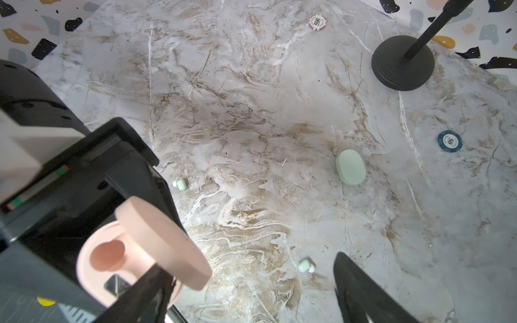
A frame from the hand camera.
Measured from the camera, the closed mint case near (350, 167) is 318 mm away.
The estimated width of the closed mint case near (350, 167) is 48 mm.
